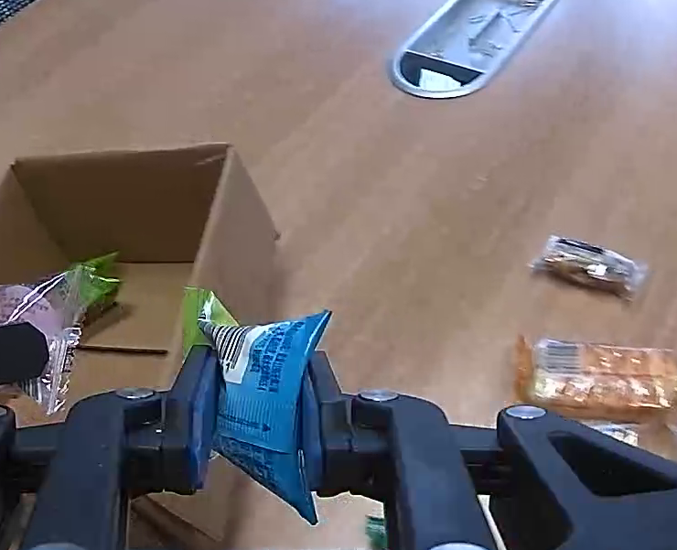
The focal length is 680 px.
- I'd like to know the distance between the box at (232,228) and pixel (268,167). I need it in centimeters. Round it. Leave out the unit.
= 17
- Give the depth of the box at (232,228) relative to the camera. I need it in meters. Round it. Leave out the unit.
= 0.35
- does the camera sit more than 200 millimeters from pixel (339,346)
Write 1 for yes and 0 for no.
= 1
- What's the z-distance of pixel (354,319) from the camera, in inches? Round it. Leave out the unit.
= 16
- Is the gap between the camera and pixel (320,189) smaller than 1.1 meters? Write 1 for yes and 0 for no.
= 1
